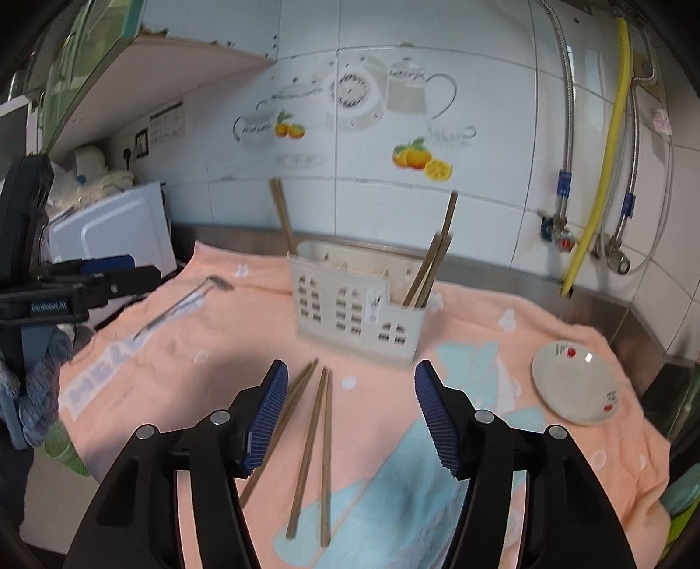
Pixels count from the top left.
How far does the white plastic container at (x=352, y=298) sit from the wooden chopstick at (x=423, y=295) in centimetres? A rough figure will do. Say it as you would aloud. Nine centimetres.
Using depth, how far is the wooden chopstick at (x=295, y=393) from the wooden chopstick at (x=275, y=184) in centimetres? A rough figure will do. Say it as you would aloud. Twenty-seven centimetres.
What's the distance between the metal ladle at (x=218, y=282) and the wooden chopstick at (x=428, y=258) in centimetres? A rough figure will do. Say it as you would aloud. Forty-five centimetres.
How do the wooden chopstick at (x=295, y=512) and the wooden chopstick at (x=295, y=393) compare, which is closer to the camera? The wooden chopstick at (x=295, y=512).
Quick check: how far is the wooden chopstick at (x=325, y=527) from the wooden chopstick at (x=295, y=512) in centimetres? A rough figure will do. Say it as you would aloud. Three centimetres.
